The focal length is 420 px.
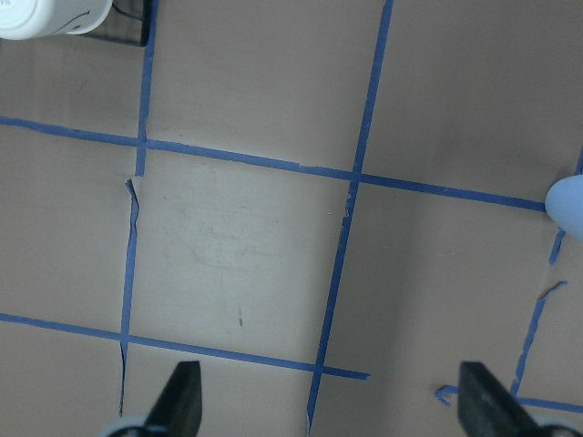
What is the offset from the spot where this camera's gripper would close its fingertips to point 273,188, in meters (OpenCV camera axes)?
(-0.035, -0.094, 0.315)

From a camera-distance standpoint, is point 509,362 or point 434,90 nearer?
point 434,90

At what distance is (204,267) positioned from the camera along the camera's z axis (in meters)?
0.496

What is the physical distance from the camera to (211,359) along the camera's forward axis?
519 mm

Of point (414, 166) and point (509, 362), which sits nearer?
point (414, 166)

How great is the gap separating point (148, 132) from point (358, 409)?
16.35 inches

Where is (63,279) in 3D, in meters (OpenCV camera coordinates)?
(-0.275, 0.070, 0.504)

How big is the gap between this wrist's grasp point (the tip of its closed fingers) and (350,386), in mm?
394

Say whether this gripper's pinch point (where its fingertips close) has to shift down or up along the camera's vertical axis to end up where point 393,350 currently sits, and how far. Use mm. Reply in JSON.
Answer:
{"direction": "down", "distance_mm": 99}

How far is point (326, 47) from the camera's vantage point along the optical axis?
1.459 ft

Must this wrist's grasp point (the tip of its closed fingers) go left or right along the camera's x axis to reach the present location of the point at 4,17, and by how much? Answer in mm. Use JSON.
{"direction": "left", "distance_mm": 220}

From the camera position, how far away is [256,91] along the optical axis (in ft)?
1.494

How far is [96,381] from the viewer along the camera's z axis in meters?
0.529

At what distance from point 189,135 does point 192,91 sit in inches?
1.84

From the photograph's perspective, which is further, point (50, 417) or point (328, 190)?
point (50, 417)

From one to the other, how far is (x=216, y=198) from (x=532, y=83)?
1.190ft

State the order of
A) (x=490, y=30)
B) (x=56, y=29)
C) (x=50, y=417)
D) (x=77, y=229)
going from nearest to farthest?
(x=56, y=29) < (x=490, y=30) < (x=77, y=229) < (x=50, y=417)

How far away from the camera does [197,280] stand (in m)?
0.499

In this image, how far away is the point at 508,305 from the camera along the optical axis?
49.5 cm

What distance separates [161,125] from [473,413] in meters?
0.422

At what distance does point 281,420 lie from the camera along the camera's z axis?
1.749 feet

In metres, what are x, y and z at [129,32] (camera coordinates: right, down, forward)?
(-0.172, -0.197, 0.442)

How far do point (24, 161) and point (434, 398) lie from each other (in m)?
0.560

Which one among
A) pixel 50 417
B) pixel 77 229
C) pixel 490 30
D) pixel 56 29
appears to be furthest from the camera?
pixel 50 417

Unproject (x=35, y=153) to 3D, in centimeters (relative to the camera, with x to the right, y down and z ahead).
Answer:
(-29.0, -7.5, 47.5)

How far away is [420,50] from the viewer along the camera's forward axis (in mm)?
443

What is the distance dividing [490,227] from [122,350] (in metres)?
0.461
